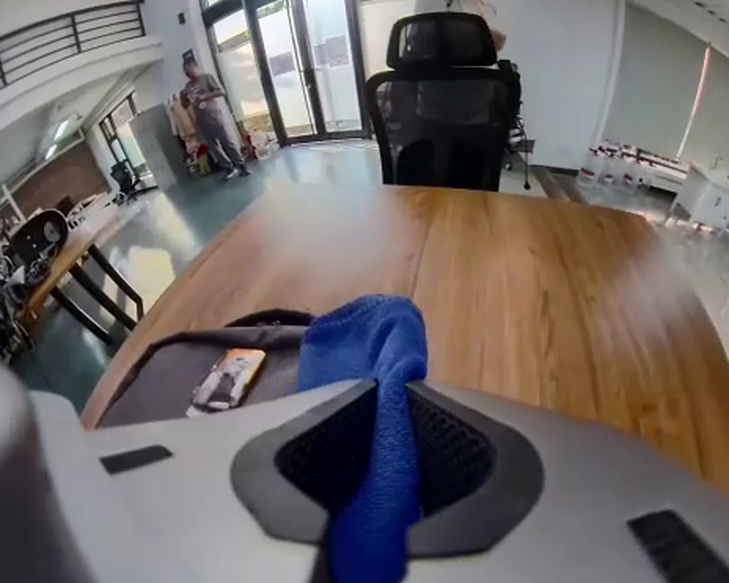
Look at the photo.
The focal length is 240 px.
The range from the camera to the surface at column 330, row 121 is 328.9 cm.
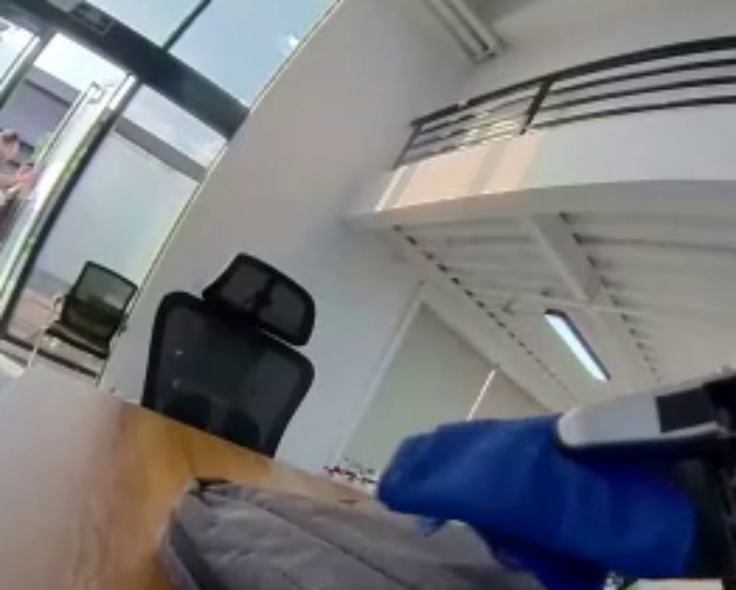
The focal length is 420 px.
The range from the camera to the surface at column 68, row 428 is 47.7 cm.
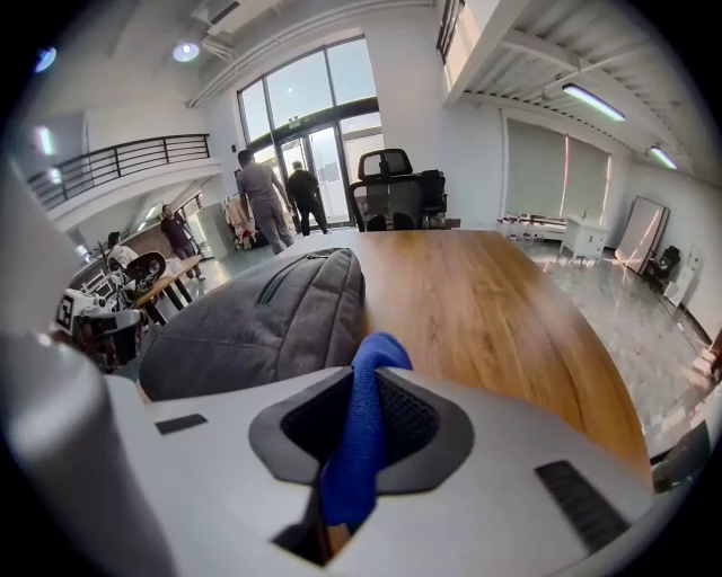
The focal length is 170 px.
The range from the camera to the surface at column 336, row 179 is 364.1 cm.
